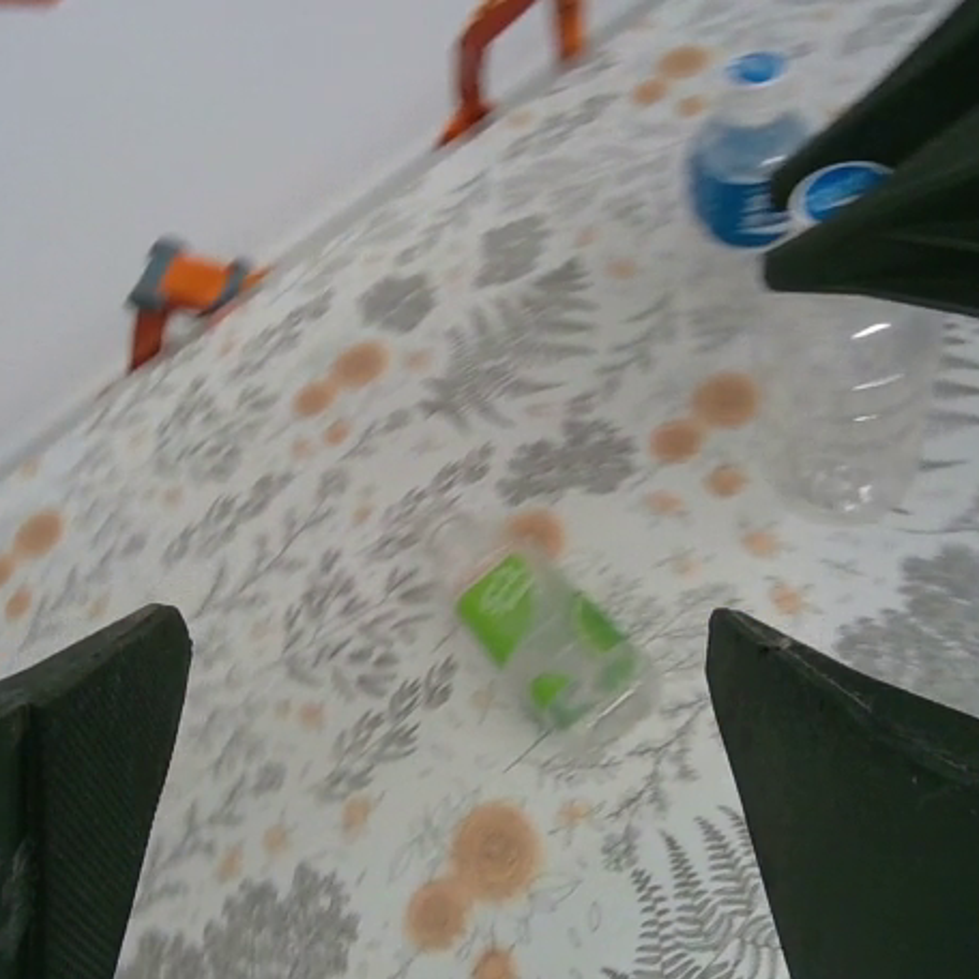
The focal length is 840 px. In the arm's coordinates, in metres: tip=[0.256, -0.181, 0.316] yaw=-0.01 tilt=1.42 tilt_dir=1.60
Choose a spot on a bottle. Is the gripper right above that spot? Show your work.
Bottle: at (580, 675)
Where the gripper would land: (619, 877)
Gap right in the picture ≈ -0.004 m
Gap up in the picture ≈ 0.081 m
Picture right, in the arm's axes = (cos(yaw), sin(yaw)) = (cos(-0.01), sin(-0.01)) = (1.000, -0.010)
Picture up, in the arm's axes = (-sin(yaw), cos(yaw)) = (0.010, 1.000)
Move = gap right · picture right + gap up · picture up = -0.004 · (1.000, -0.010) + 0.081 · (0.010, 1.000) = (-0.003, 0.081) m
Target = tip + move = (0.256, -0.181) + (-0.003, 0.081) = (0.253, -0.100) m
Length of the move = √((-0.003)² + 0.081²) = 0.081 m
Lined up (within 0.02 m)? 0.081 ≥ 0.02, so no
